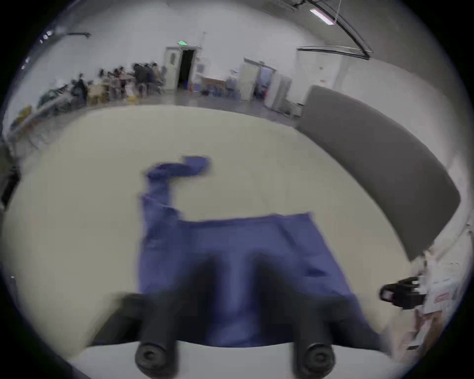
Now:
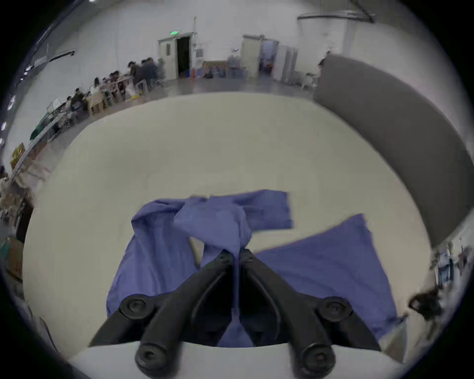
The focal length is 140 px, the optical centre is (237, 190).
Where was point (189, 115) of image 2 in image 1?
[186, 124]
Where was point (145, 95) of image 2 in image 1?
[143, 99]
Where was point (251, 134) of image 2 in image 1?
[235, 147]
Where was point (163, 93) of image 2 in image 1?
[160, 100]
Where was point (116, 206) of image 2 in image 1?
[116, 179]
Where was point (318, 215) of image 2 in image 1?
[281, 208]
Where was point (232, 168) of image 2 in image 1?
[216, 167]
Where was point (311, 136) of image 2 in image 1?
[285, 155]
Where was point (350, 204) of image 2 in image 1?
[312, 206]
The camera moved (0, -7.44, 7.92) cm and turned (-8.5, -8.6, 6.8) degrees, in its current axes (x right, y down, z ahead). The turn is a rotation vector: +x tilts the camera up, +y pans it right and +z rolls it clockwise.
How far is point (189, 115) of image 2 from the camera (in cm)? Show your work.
Same point in image 1: (186, 124)
Lens distortion: too large to triangulate
Depth by eye ≈ 53.7 cm
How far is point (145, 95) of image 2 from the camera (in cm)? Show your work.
Same point in image 1: (143, 99)
Lens distortion: too large to triangulate
Depth by eye ≈ 299.2 cm
